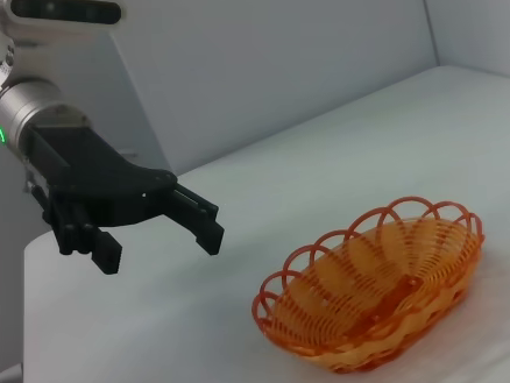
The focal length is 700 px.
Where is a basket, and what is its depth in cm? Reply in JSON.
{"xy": [376, 293], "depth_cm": 51.4}
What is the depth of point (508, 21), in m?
0.79
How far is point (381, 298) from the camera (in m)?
0.51
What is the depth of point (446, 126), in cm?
76.5
